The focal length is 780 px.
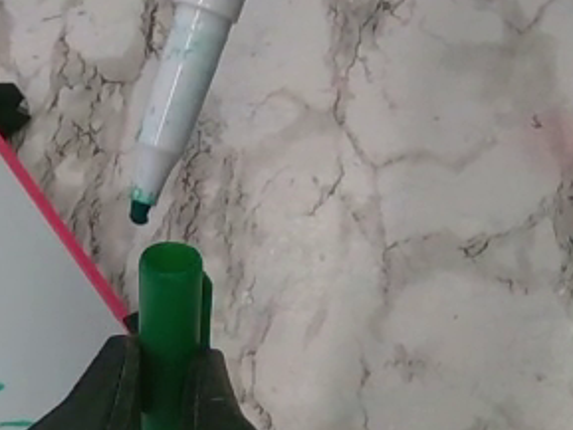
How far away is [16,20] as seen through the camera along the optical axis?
429mm

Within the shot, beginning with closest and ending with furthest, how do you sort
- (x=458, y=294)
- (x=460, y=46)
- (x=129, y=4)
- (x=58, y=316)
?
1. (x=58, y=316)
2. (x=458, y=294)
3. (x=460, y=46)
4. (x=129, y=4)

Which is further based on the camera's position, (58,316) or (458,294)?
(458,294)

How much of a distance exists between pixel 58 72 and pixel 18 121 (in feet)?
0.121

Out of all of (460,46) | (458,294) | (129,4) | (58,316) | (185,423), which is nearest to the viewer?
(185,423)

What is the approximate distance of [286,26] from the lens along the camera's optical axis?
41.2 centimetres

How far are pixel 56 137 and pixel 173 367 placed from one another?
0.289m

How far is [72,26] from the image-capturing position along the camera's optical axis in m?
0.424

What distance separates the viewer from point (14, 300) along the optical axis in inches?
12.11

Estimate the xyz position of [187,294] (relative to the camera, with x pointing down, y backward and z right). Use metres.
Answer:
(0.013, -0.130, -0.017)

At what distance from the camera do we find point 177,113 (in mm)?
114

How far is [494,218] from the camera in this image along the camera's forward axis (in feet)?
1.180

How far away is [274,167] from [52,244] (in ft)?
0.368

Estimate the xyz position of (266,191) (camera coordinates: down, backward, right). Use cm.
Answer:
(-1.1, -37.3, -1.0)

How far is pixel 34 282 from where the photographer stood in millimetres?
317

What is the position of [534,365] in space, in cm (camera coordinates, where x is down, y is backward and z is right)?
(6.3, -33.1, 10.1)

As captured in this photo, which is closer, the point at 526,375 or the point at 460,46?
the point at 526,375

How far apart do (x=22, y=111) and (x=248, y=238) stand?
0.138m

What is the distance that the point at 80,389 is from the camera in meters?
0.112

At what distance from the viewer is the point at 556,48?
0.395 metres

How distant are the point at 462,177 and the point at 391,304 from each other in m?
0.070

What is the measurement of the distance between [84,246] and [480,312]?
0.184m

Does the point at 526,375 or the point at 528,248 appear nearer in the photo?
the point at 526,375
